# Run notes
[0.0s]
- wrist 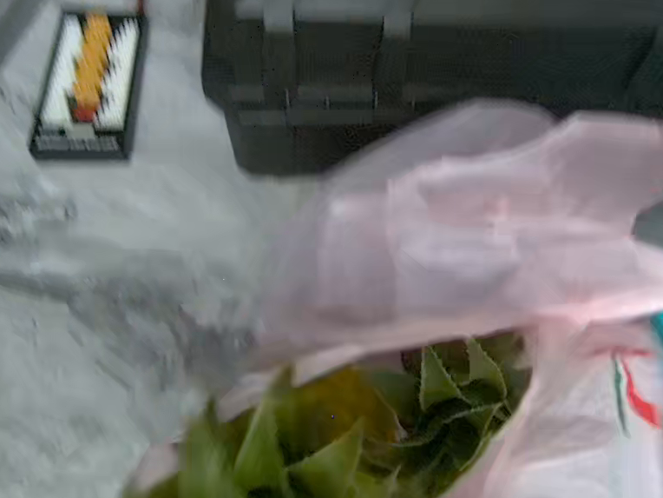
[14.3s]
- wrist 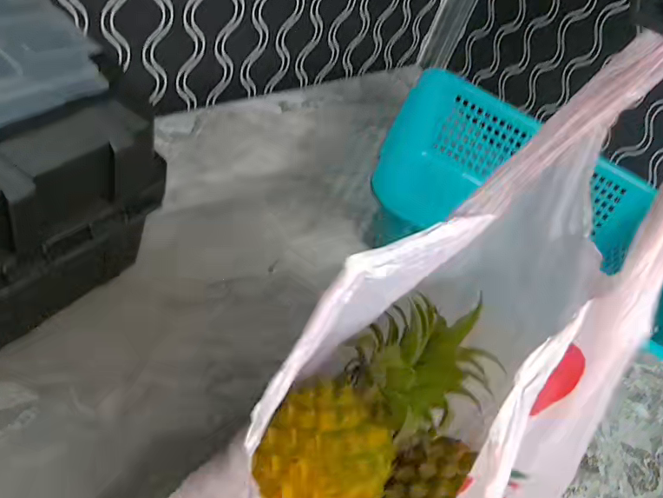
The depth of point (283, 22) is 694 mm.
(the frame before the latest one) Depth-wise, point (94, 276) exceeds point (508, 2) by 107 mm.
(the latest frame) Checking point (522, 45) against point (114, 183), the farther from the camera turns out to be point (522, 45).
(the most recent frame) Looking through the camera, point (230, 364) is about 522 mm away.
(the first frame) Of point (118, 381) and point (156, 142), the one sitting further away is point (156, 142).
